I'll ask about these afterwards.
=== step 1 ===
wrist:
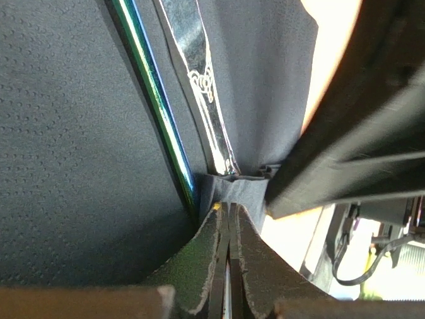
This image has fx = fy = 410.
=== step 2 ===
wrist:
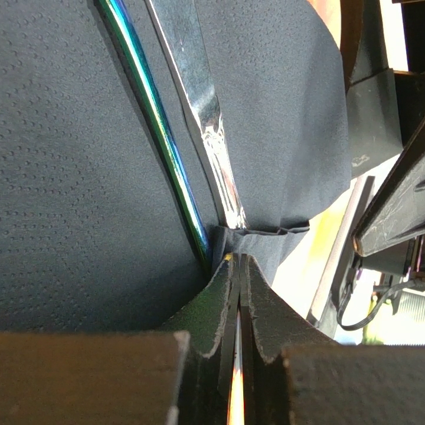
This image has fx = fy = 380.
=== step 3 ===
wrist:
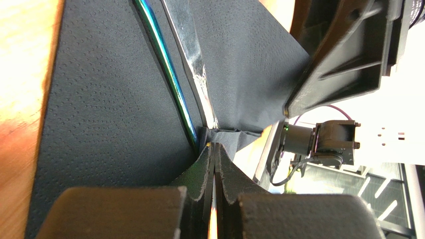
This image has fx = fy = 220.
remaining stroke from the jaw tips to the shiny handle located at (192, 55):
1.8 cm
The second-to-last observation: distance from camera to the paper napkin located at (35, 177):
7.2 cm
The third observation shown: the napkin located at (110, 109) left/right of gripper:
left
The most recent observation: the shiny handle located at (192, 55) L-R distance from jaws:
left by 1.2 cm
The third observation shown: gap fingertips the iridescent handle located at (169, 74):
6.7 cm
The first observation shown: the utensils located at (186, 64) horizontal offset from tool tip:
left by 1.2 cm
